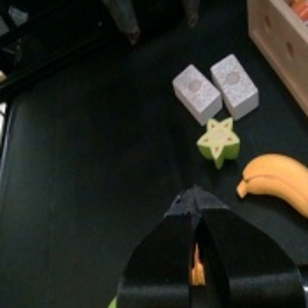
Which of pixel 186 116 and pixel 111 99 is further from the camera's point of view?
pixel 111 99

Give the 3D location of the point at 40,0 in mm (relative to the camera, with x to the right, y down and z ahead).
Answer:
(-232, -238, 601)

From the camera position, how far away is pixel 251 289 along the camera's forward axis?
0.226 feet

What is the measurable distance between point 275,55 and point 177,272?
350mm

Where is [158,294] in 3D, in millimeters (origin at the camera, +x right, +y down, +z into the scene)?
(1, 28, 71)

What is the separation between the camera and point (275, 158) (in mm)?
281

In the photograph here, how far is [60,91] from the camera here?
532 mm

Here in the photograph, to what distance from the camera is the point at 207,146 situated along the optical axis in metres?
0.319

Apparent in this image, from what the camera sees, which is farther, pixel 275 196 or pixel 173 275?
pixel 275 196

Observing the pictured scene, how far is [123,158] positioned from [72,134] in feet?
0.373

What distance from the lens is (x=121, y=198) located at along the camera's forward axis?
1.201ft

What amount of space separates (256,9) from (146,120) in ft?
0.643

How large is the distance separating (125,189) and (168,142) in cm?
7.7

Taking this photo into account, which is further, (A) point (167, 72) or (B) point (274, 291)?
(A) point (167, 72)

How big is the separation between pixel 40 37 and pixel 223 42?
0.399 metres

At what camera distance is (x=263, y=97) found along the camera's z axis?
0.361 meters

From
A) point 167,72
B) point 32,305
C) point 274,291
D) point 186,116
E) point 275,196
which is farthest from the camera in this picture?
point 167,72

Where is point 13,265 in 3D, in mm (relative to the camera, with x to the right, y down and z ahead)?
(-187, 111, 380)

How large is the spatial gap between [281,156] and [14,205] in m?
0.379

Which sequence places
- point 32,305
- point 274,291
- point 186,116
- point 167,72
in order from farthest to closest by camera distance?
point 167,72 → point 186,116 → point 32,305 → point 274,291

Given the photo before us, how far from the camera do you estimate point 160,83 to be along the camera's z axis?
0.446m

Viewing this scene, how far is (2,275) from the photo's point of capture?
0.378 meters

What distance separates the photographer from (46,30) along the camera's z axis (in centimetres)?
62.6
